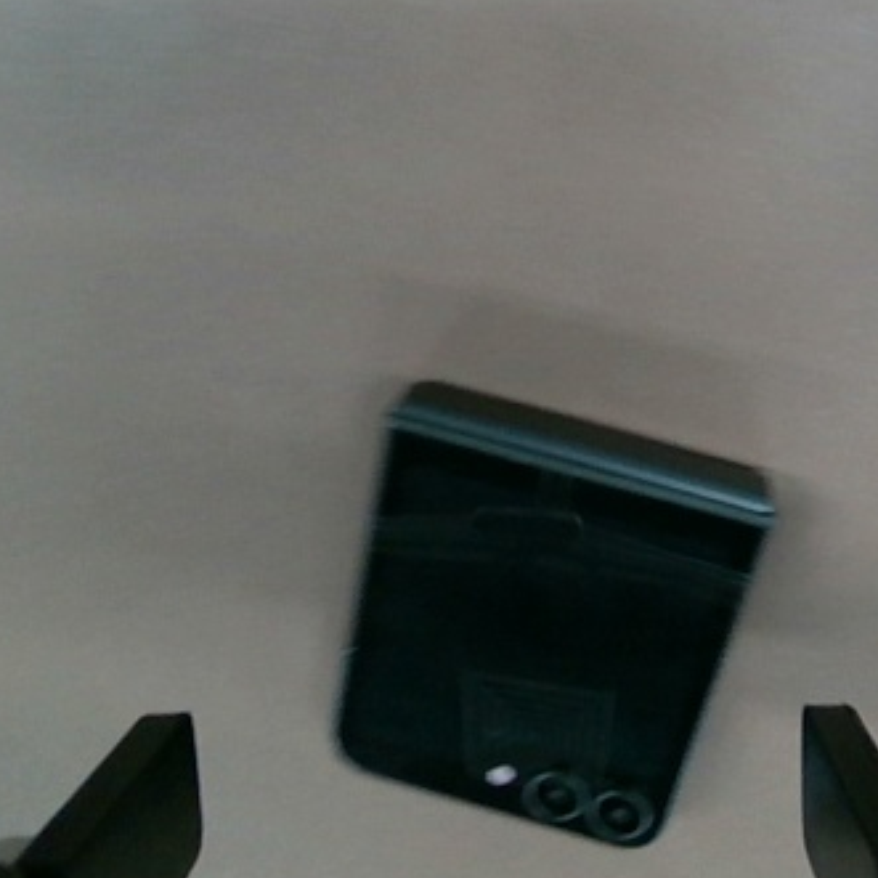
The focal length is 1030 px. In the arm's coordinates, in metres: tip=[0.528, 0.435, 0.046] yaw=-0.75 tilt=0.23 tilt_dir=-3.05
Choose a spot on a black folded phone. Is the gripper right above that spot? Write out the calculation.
Black folded phone: at (550, 629)
Going straight down, the gripper lands at: (531, 637)
Gap right in the image: about 0.004 m
Gap up in the image: about 0.002 m
Image right, in the arm's axes = (cos(yaw), sin(yaw)) = (cos(-0.75), sin(-0.75)) = (0.732, -0.682)
Image up, in the arm's axes = (-sin(yaw), cos(yaw)) = (0.682, 0.732)
Move = gap right * image right + gap up * image up = 0.004 * (0.732, -0.682) + 0.002 * (0.682, 0.732) = (0.004, -0.001) m
New position = tip + move = (0.528, 0.435) + (0.004, -0.001) = (0.532, 0.434) m
Length of the move = sqrt(0.004^2 + (-0.001)^2) = 0.004 m
Lined up (within 0.02 m)? 0.004 < 0.02, so yes
